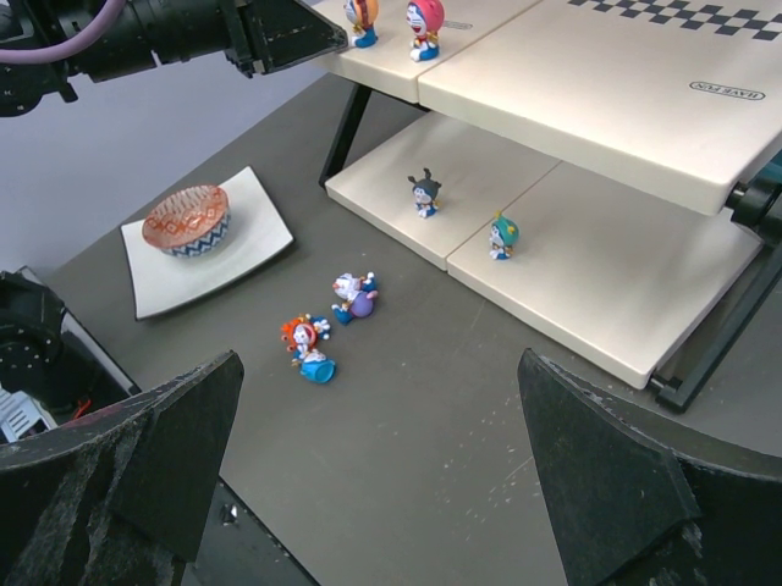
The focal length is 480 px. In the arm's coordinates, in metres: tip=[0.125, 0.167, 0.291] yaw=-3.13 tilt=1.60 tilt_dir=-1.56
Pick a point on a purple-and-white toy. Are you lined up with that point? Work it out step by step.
Purple-and-white toy: pixel (354, 297)
Where the gripper would land if lowered straight down: (460, 568)
Error right in the image ≈ -0.086 m
Error up in the image ≈ 0.259 m
Image right, in the arm's axes = (cos(yaw), sin(yaw)) = (cos(-3.13), sin(-3.13)) = (-1.000, -0.012)
Image up, in the arm's axes = (-sin(yaw), cos(yaw)) = (0.012, -1.000)
Move = error right × image right + error up × image up = -0.086 × (-1.000, -0.012) + 0.259 × (0.012, -1.000) = (0.089, -0.258) m
Target = tip + move = (0.125, 0.167) + (0.089, -0.258) = (0.214, -0.091) m
Distance to move = √(0.089² + (-0.258)²) = 0.273 m
Lined up (within 0.02 m)? 0.273 ≥ 0.02, so no
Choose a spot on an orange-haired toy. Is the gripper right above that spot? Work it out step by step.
Orange-haired toy: pixel (306, 346)
Where the gripper would land if lowered straight down: (460, 568)
Error right in the image ≈ -0.139 m
Error up in the image ≈ 0.210 m
Image right, in the arm's axes = (cos(yaw), sin(yaw)) = (cos(-3.13), sin(-3.13)) = (-1.000, -0.012)
Image up, in the arm's axes = (-sin(yaw), cos(yaw)) = (0.012, -1.000)
Move = error right × image right + error up × image up = -0.139 × (-1.000, -0.012) + 0.210 × (0.012, -1.000) = (0.142, -0.208) m
Target = tip + move = (0.125, 0.167) + (0.142, -0.208) = (0.267, -0.041) m
Distance to move = √(0.142² + (-0.208)²) = 0.252 m
Lined up (within 0.02 m)? 0.252 ≥ 0.02, so no
